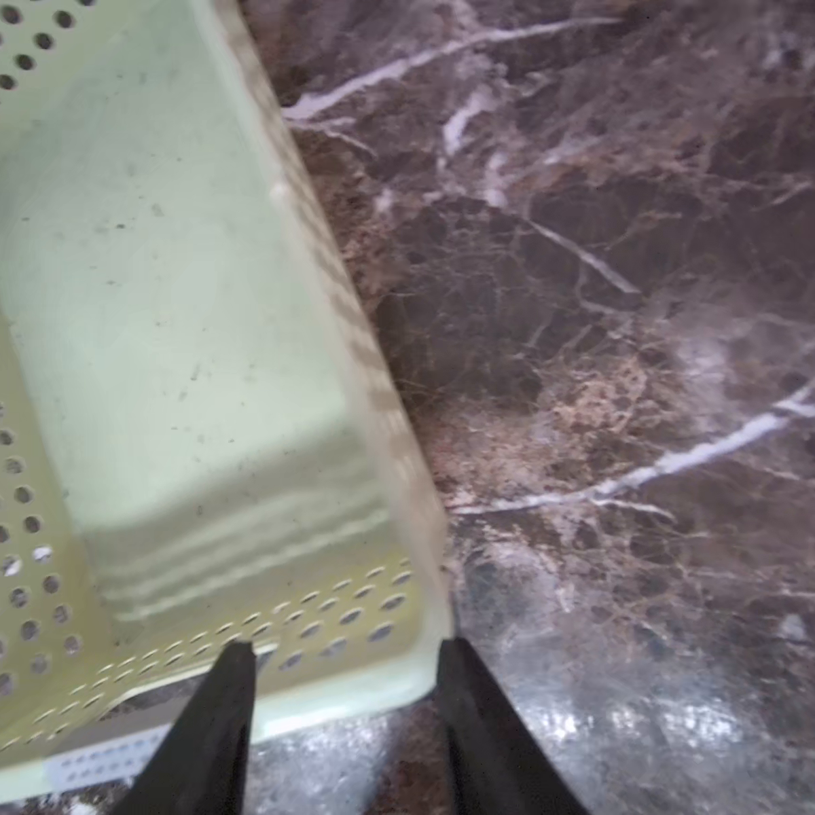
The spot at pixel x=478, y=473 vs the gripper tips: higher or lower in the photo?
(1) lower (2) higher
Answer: (2)
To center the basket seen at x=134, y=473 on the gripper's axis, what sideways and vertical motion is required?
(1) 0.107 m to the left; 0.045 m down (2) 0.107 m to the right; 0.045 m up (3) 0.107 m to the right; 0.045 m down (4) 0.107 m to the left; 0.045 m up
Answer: (1)
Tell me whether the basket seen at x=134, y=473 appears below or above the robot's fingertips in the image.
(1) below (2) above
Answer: (2)
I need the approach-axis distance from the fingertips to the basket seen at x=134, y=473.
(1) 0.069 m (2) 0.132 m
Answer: (2)
